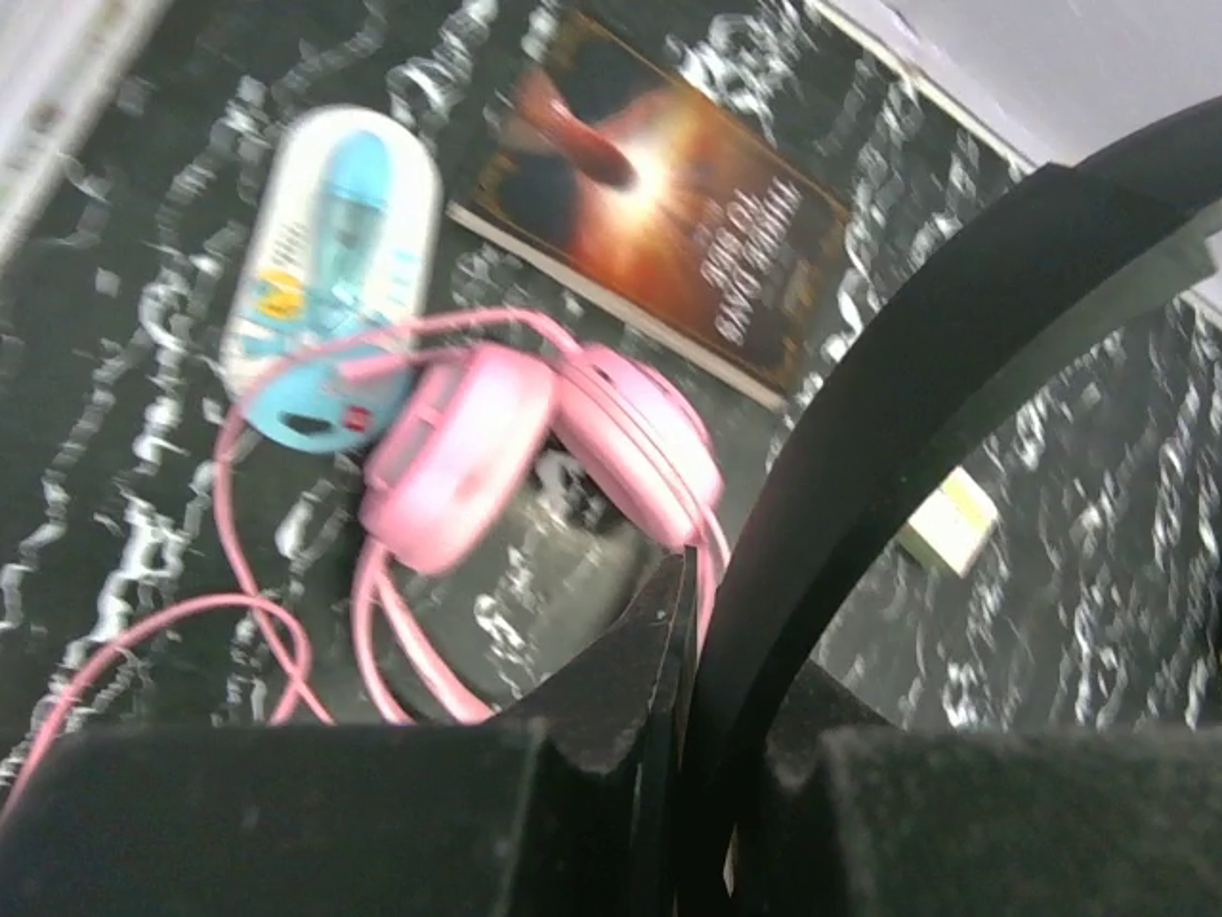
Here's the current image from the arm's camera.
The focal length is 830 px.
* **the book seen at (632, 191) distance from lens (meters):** 0.456
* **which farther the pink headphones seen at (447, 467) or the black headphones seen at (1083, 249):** pink headphones
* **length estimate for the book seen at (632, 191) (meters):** 0.206
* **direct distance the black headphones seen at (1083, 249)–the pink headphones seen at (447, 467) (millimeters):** 294
